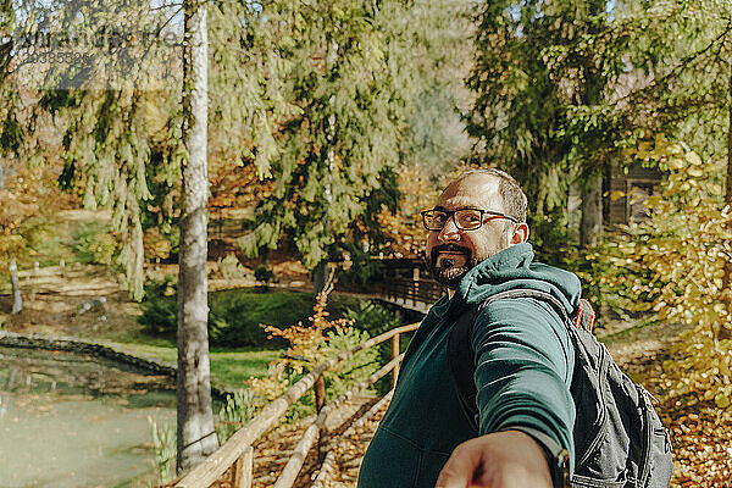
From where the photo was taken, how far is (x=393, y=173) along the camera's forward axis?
18.7 meters

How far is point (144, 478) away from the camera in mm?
9258

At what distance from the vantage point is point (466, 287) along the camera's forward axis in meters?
1.37

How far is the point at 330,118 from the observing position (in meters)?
16.6

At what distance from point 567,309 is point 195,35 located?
7.14 metres

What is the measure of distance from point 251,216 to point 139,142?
11.1 metres

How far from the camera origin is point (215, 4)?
7.46 metres

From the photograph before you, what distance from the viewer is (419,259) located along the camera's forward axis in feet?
68.0

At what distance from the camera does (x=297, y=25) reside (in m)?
7.88

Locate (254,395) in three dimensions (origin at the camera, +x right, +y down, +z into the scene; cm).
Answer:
(-246, 334, 1309)

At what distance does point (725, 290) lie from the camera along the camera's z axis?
4738 millimetres

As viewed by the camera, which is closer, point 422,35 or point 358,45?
point 358,45

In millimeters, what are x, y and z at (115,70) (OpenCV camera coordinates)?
(-3075, -2132, 7293)

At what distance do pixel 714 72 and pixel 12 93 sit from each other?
9.46 meters

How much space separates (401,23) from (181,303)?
538 inches

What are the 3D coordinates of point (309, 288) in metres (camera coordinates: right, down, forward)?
(-2.43, 1.90, 25.44)

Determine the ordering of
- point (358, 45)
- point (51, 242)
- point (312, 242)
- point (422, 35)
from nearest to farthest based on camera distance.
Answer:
point (358, 45) → point (312, 242) → point (422, 35) → point (51, 242)

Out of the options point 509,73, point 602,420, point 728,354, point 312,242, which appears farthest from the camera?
point 312,242

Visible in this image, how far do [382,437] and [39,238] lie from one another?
22356 mm

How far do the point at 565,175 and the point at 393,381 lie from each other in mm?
7813

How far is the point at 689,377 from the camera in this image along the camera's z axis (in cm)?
498

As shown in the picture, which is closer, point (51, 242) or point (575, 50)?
point (575, 50)
